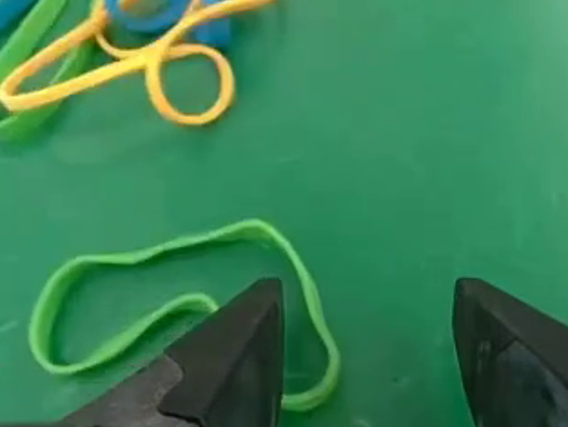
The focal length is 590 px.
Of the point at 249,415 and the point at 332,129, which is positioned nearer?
the point at 249,415

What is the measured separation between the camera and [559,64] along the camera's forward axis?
0.15m

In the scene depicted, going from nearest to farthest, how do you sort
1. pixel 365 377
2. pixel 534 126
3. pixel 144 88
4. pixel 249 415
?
pixel 249 415 → pixel 365 377 → pixel 534 126 → pixel 144 88

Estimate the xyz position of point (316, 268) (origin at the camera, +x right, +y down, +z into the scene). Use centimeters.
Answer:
(0.7, 1.2, 12.7)

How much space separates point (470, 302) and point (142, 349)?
67 millimetres

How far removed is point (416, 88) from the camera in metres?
0.15

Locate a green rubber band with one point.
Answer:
(164, 309)

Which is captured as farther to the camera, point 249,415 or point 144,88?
point 144,88

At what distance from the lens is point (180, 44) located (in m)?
0.15

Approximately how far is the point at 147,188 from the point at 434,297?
0.07 meters

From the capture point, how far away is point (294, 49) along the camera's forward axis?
0.16m

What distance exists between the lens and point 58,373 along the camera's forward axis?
120 mm

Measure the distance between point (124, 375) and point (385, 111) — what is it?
85 millimetres

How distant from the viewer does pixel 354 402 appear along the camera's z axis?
0.11 meters

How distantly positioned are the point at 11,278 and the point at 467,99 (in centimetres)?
11.5

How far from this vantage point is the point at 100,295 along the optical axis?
130mm

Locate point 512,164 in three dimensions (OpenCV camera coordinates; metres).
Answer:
(0.053, -0.011, 0.133)

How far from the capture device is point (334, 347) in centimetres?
11.6
